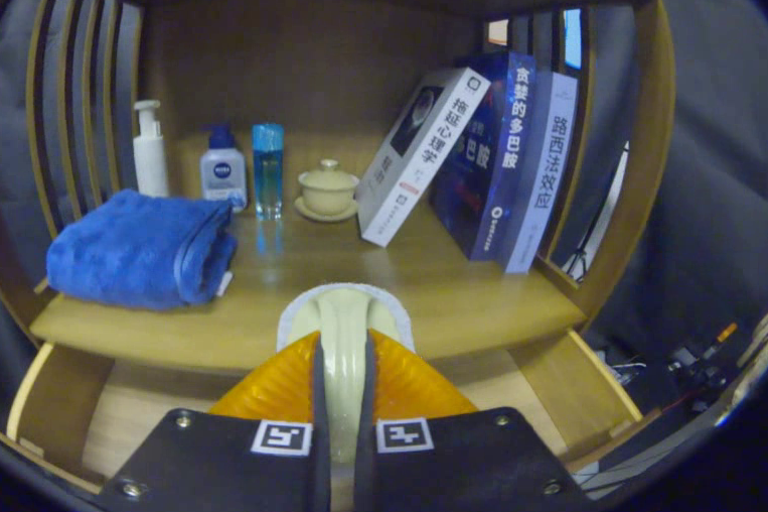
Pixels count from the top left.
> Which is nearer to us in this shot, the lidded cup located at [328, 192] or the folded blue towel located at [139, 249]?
the folded blue towel
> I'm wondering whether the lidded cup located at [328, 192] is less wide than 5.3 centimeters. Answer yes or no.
no
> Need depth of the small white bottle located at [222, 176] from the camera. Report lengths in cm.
41.9 centimeters
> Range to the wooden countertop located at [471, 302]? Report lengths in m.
0.287 meters
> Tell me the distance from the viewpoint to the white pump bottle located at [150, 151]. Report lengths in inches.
14.5 inches
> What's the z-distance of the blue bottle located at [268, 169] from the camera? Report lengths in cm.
41.1 centimeters
